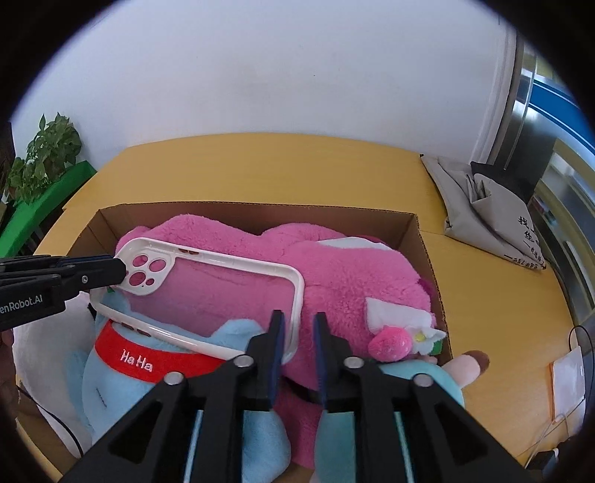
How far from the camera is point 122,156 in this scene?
596mm

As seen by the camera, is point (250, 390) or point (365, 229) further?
point (365, 229)

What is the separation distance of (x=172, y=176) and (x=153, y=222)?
0.269 m

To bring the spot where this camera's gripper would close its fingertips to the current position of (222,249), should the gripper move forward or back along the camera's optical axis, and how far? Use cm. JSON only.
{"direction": "forward", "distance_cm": 4.2}

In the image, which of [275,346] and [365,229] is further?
[365,229]

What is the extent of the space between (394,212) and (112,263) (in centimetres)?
26.2

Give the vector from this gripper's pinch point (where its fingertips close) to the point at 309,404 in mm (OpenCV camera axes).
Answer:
(8, 78, 23)

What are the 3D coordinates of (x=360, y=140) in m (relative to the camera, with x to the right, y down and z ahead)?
(0.191, -0.357, 0.614)

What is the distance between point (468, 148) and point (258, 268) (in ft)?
2.640

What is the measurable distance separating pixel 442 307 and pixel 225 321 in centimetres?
17.1

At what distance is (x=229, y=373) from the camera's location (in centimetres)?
6.9

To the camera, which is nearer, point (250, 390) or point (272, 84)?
point (250, 390)

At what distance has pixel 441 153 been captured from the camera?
0.586 m

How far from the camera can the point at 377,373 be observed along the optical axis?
0.070 metres

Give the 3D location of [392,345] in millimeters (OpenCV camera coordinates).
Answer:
(53, 50, 114)

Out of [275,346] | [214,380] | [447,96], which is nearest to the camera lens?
[214,380]

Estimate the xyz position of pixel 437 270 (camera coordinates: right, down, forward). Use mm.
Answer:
(210, 20, 299)

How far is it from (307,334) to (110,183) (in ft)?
2.271

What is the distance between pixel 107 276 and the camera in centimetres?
10.9

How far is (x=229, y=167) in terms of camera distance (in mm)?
473

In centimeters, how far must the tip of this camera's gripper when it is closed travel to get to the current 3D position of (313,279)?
3.1

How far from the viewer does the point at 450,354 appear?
0.141 m

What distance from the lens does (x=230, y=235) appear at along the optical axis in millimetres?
184

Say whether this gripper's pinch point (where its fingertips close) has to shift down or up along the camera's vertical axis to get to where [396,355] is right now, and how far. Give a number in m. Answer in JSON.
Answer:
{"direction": "down", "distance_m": 0.019}

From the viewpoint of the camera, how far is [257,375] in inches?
2.90

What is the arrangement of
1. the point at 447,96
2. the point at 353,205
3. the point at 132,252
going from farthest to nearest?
the point at 447,96 > the point at 353,205 > the point at 132,252

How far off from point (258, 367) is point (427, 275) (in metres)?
0.184
